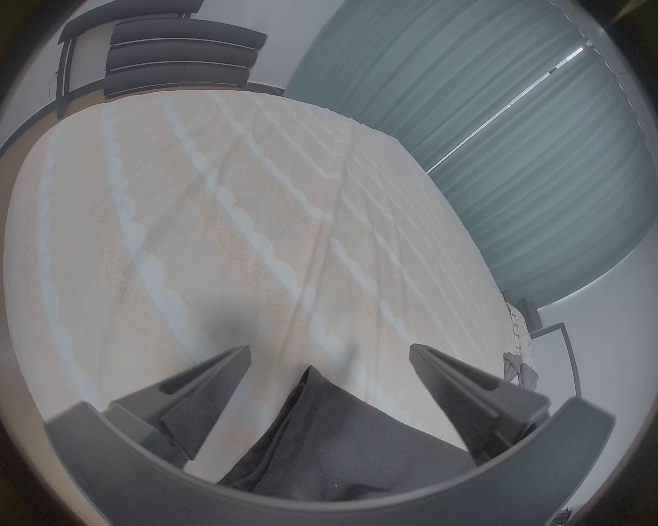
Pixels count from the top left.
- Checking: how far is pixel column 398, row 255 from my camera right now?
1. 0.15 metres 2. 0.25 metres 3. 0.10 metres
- 2
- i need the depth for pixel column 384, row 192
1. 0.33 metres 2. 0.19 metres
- 1
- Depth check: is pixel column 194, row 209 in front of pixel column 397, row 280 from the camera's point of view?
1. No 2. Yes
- 2
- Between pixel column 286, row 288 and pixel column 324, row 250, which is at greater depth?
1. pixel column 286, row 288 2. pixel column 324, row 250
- 2
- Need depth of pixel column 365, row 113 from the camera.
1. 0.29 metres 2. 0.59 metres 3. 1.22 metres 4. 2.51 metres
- 3
